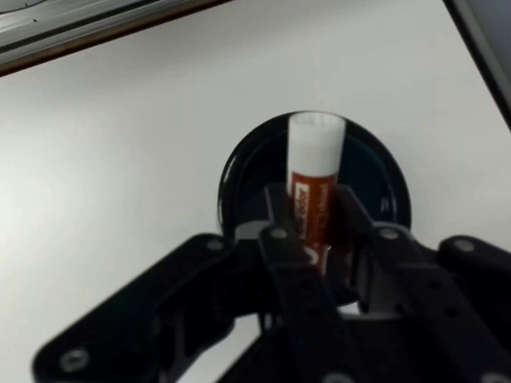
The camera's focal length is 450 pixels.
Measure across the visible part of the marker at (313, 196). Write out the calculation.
Physical size ≈ 4.9 cm
Edge pixels: (312, 249), (317, 111)
Size in pixels = √((317 - 312)² + (249 - 111)²) = 138 px
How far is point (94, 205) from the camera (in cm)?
31.6
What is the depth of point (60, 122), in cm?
32.5
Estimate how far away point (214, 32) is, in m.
0.346
